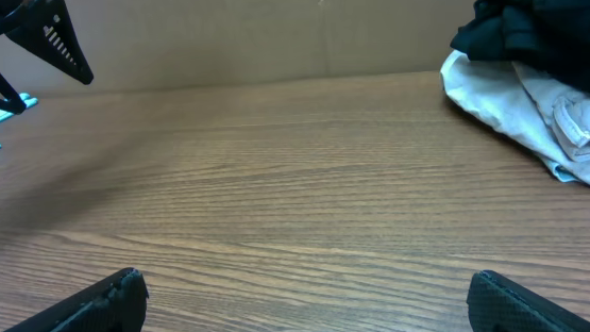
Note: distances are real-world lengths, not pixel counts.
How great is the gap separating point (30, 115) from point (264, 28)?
51.8 cm

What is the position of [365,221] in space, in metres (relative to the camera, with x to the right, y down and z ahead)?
(0.064, 0.050, 0.311)

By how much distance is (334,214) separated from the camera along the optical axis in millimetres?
327

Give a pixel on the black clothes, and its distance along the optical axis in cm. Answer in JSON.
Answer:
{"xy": [565, 25], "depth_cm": 27.1}

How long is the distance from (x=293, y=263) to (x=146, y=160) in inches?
11.30

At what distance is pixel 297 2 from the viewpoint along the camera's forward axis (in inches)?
20.99

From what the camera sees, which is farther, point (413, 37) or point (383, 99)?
point (413, 37)

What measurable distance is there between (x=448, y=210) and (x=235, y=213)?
0.666 ft

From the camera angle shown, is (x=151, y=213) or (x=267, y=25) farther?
(x=267, y=25)

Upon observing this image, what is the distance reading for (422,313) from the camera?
0.766ft

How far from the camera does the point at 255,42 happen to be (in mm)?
589

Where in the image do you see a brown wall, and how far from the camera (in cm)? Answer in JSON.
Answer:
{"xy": [287, 25], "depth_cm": 55.9}

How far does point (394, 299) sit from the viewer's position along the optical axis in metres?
0.245

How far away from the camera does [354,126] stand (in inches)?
17.79

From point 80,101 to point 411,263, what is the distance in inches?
28.87

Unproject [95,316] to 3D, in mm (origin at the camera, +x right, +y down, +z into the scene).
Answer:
(-43, 32, 75)

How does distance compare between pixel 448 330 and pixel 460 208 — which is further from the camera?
pixel 460 208

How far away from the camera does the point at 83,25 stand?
0.641 m

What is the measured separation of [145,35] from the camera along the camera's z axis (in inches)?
24.66
